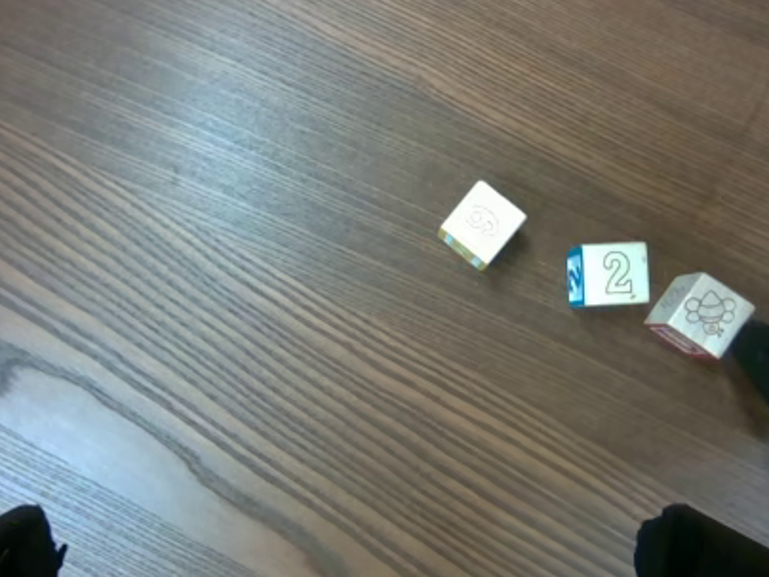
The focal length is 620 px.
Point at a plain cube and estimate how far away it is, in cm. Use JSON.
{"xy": [484, 221], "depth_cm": 29.6}
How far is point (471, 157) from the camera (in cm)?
32.7
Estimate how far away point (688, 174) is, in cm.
31.9
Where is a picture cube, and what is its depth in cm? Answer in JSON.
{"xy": [701, 313], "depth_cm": 28.7}
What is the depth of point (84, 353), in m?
0.341
